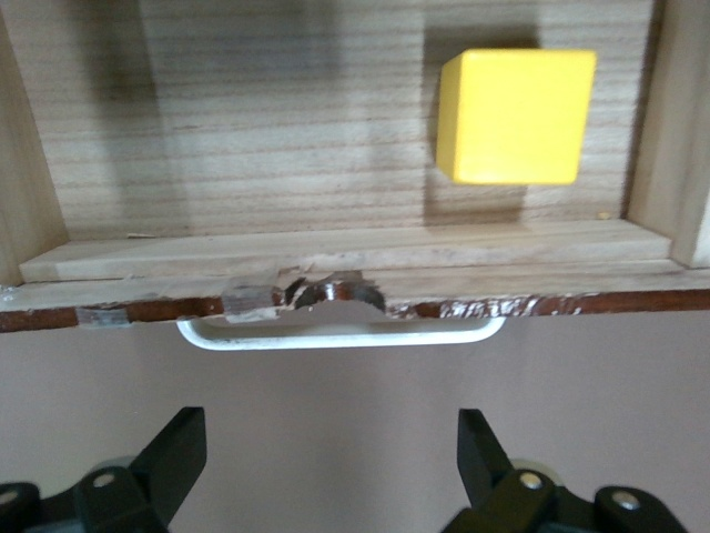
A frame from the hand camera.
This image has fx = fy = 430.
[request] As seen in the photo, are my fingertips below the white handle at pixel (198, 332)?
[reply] Yep.
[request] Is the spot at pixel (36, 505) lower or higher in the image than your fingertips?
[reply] The spot at pixel (36, 505) is lower in the image.
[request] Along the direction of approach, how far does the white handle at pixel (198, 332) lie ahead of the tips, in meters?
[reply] Approximately 0.053 meters.
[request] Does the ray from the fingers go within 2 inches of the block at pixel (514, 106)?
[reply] nope
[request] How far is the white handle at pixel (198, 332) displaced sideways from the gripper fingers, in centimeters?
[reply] Roughly 7.0 centimeters left.
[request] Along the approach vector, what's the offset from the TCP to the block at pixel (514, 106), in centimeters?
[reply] Approx. 0.6 centimeters.
